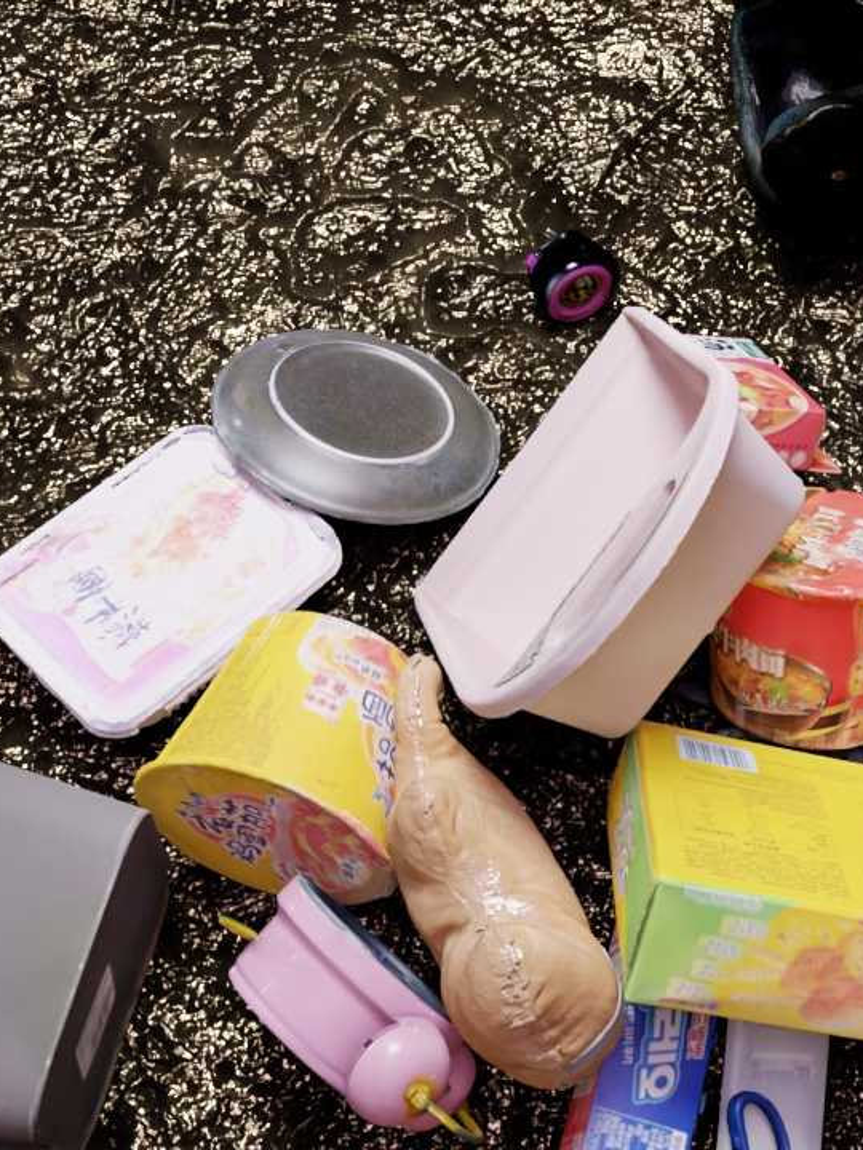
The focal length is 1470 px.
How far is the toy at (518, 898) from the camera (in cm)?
72.4
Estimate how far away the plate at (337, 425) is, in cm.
90.4
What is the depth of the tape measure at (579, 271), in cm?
98.6
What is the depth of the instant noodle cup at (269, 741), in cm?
77.6
